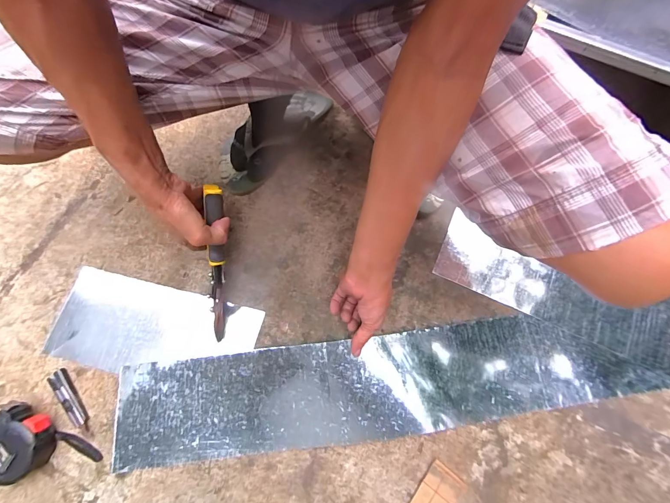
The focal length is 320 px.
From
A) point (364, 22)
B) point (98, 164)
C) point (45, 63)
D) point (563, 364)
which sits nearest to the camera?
point (45, 63)

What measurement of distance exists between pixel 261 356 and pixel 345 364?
128mm

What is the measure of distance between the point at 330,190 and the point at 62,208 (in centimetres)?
47.7

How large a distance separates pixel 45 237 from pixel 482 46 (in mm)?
700

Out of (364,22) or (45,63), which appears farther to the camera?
(364,22)

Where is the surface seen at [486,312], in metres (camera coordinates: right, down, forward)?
(0.248, 0.098, 0.514)

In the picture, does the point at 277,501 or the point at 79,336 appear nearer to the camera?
the point at 277,501

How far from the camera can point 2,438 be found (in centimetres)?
42.7

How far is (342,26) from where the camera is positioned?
31.8 centimetres

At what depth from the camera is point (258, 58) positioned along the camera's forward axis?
0.352 m

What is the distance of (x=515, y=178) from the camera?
0.915 ft

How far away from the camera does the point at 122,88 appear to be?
302 mm

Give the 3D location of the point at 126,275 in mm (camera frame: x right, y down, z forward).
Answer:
(-345, 39, 535)

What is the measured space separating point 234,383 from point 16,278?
40.8 cm

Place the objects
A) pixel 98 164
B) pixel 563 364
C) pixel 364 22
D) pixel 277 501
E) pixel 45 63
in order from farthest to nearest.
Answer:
pixel 98 164
pixel 563 364
pixel 277 501
pixel 364 22
pixel 45 63

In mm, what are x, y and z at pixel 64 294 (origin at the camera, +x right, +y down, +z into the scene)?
(-443, 69, 529)

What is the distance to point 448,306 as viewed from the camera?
51.9cm

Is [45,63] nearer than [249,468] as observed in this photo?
Yes

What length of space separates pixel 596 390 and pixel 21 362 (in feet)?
2.886

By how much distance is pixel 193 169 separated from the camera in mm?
589

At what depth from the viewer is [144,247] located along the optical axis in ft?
1.810

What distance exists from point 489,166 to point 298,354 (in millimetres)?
358

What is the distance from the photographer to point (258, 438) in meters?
0.468
